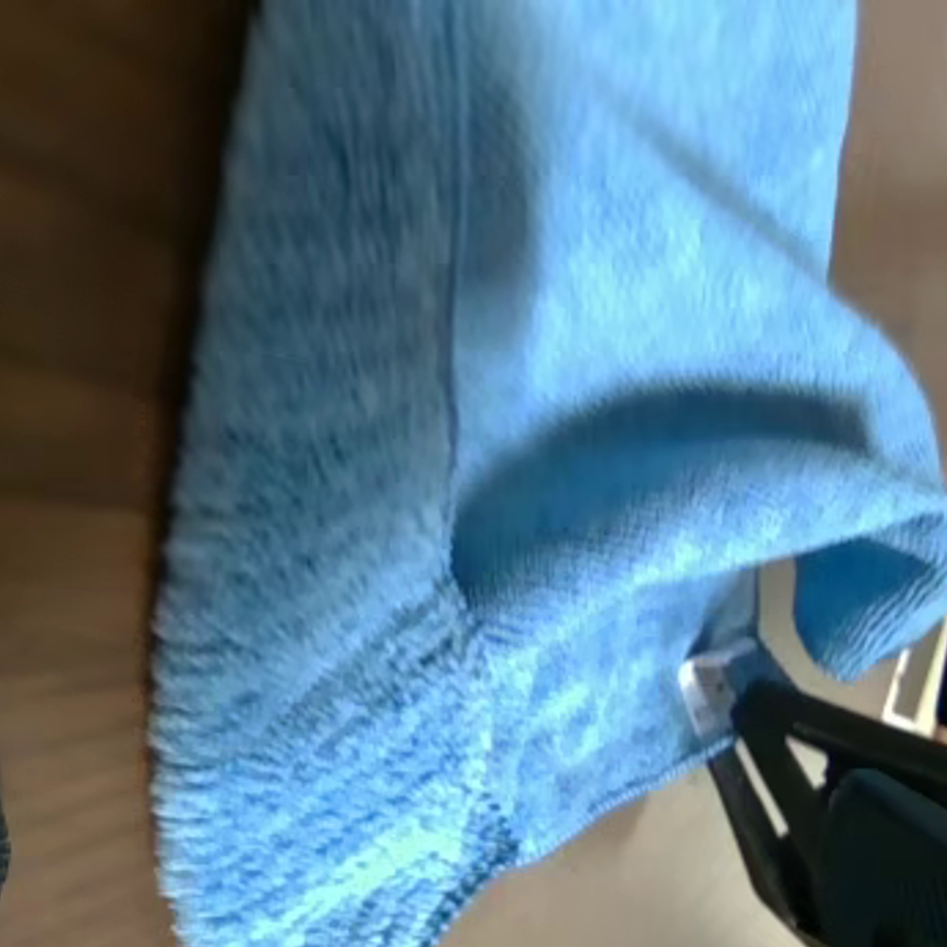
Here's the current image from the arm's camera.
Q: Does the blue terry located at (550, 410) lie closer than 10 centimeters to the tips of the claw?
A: yes
